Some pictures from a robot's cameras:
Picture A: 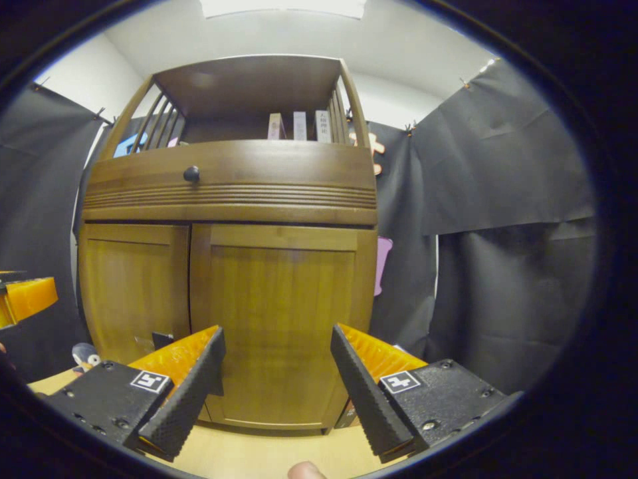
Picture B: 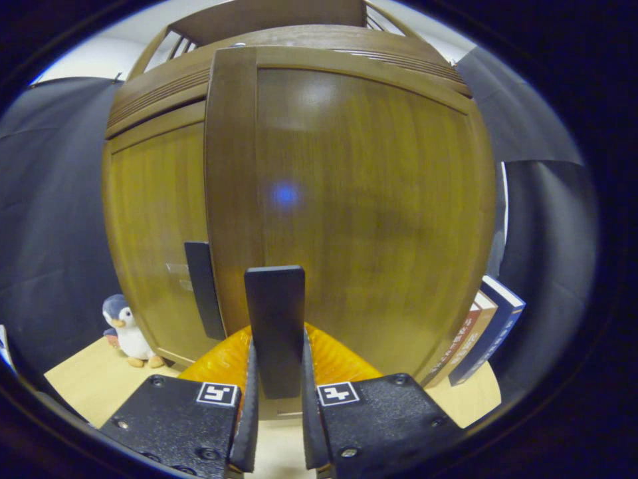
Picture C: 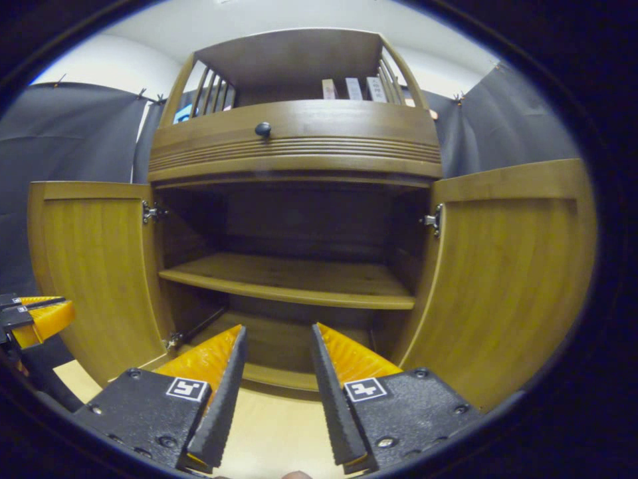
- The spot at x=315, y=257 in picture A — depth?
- 11.4in.
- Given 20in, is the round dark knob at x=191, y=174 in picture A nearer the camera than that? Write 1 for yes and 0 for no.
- 1
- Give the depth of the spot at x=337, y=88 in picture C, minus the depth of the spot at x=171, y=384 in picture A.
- 20.1in.
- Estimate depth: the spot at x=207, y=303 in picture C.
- 23.5in.
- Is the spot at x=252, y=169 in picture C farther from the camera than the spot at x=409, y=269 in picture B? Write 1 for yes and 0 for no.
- 1
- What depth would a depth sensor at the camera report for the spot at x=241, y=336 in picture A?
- 10.4in.
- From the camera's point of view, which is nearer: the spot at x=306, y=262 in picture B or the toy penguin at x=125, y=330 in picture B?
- The spot at x=306, y=262 in picture B.
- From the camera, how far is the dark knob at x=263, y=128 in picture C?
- 11.5in.
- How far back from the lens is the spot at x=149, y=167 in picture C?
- 12.9in.
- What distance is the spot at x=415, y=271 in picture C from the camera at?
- 14.4in.
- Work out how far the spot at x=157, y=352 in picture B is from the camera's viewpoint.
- 12.1in.
